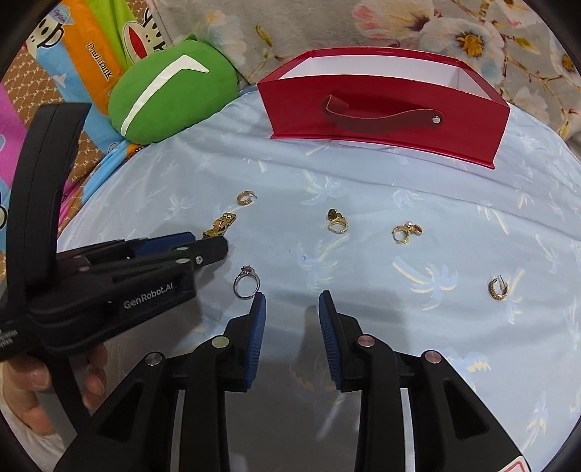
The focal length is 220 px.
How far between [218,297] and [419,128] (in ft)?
0.915

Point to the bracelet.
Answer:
(222, 225)

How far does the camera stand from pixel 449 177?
0.634 ft

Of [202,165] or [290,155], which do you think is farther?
[202,165]

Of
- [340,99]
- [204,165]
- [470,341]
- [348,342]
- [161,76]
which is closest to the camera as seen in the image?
[348,342]

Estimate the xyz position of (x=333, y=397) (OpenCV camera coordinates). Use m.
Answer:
(0.023, 0.086, 0.104)

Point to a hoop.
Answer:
[498,288]

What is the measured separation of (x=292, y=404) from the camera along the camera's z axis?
0.105 metres

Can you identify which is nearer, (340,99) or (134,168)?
(340,99)

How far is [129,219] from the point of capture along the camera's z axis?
0.254 meters

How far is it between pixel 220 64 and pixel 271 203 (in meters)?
0.507

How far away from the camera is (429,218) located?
165mm

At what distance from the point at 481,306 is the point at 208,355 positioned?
0.168 m

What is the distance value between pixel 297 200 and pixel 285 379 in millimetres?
149

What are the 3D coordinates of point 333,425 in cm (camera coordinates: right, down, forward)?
(2.3, 10.0, 9.2)

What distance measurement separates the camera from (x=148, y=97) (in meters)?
0.376

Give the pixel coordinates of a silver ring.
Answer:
(246, 281)

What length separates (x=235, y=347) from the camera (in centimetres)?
7.7

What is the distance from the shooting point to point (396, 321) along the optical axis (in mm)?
123

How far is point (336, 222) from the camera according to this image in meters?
0.181
